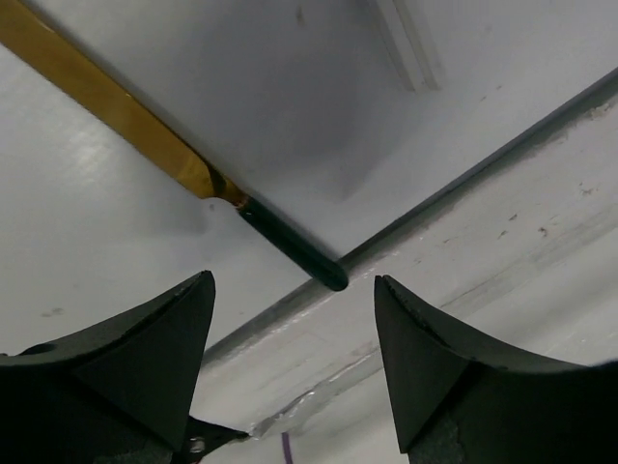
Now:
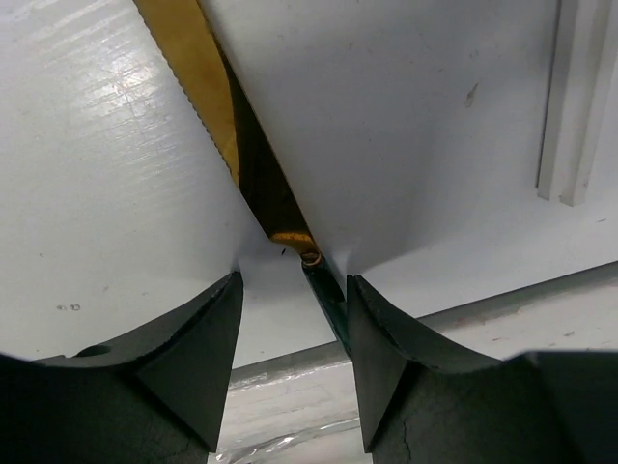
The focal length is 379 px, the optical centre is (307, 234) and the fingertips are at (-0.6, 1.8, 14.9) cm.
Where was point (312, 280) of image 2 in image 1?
[253, 223]
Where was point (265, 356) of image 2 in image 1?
[247, 316]
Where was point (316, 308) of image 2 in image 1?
[276, 251]
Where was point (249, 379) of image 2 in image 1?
[242, 343]
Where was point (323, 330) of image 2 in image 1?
[293, 271]
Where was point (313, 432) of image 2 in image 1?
[329, 385]
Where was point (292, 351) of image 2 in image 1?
[272, 303]
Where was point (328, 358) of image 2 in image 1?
[306, 301]
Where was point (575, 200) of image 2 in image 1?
[438, 82]
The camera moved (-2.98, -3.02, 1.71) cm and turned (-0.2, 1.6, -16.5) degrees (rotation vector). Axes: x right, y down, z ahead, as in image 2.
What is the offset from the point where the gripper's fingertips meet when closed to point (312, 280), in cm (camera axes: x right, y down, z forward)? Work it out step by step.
Same point in image 1: (253, 223)
Lens distortion: small
With the camera's turn undone = (253, 223) rotated by (0.2, -1.6, 16.5) degrees = (248, 205)
Shift in y = 205 - 280 = -75 px
Pixels from centre = 205 - 234 = -29 px
Depth = (focal length * move down - pixels from centre * move ahead) / shift = (379 * (-3.02) - (-29) * 1.71) / (-75) = (-1144.58 - (-49.59)) / (-75) = -1094.99 / (-75) = 14.6 cm
Right of the camera = (x - centre x) * depth / focal length = (312 - 307) * 14.6 / 379 = 0.2 cm
Down from the camera = (y - centre y) * depth / focal length = (280 - 234) * 14.6 / 379 = 1.8 cm
Offset = (right, down, depth) - fingertips = (0.2, 1.8, 14.6) - (-0.6, 1.8, 14.9) = (0.8, 0.0, -0.3) cm
Between the fingers? yes
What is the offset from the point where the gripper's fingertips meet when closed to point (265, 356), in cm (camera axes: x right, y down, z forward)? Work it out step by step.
Same point in image 1: (247, 316)
Lens distortion: small
With the camera's turn undone = (247, 316) rotated by (0.2, -1.6, 16.5) degrees = (216, 293)
Shift in y = 293 - 356 = -63 px
Pixels from centre = 293 - 234 = 59 px
Depth = (focal length * move down - pixels from centre * move ahead) / shift = (379 * (-3.02) - 59 * 1.71) / (-63) = (-1144.58 - 100.89) / (-63) = -1245.47 / (-63) = 19.8 cm
Right of the camera = (x - centre x) * depth / focal length = (265 - 307) * 19.8 / 379 = -2.2 cm
Down from the camera = (y - centre y) * depth / focal length = (356 - 234) * 19.8 / 379 = 6.4 cm
Offset = (right, down, depth) - fingertips = (-2.2, 6.4, 19.8) - (-0.6, 1.8, 14.9) = (-1.6, 4.6, 4.9) cm
Between the fingers? no
